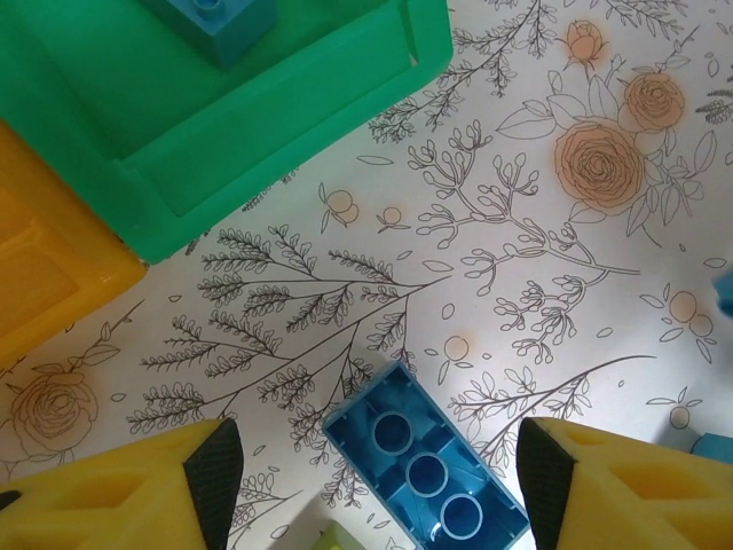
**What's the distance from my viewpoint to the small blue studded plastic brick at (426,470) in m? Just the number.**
0.137

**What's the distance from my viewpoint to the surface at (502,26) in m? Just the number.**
0.189

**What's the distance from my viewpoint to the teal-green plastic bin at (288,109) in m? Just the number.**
0.132

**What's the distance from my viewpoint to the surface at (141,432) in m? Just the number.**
0.149

